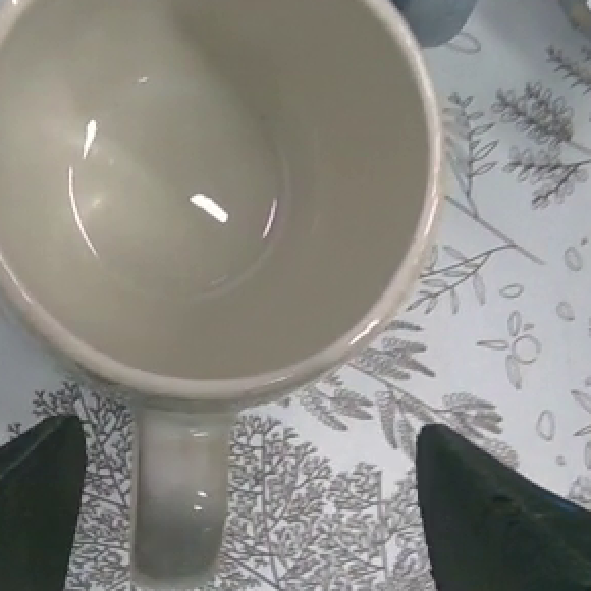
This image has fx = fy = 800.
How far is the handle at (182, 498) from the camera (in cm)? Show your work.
Real size ≈ 1.7 cm
Endpoints: (135, 497), (227, 499)
Size in pixels = √((227 − 135)² + (499 − 497)²) = 92 px
Depth = focal length × real size / size in pixels = 800 × 1.7 / 92 = 14.8 cm
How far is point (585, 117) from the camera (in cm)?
22.5
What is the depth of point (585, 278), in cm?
23.1
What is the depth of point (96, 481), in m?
0.219
